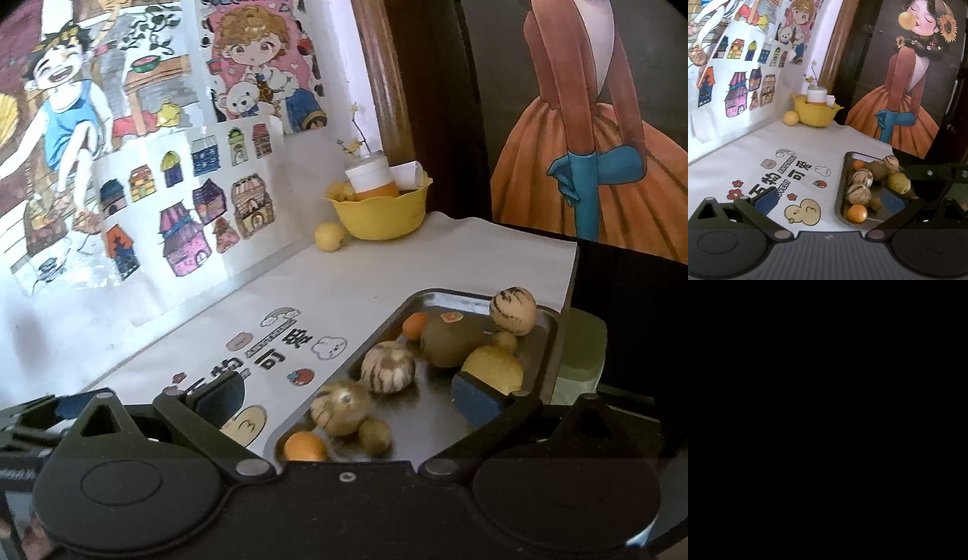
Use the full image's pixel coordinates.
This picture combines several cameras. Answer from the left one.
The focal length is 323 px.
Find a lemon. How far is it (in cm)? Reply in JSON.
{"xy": [329, 236], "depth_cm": 59.5}
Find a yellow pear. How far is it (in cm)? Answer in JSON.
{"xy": [494, 371], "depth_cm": 23.1}
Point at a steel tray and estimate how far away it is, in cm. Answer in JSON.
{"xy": [551, 340], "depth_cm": 28.8}
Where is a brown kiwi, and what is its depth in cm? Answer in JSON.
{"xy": [452, 345], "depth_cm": 28.9}
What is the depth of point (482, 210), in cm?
81.1
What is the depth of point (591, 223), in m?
0.604
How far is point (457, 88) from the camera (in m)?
0.655
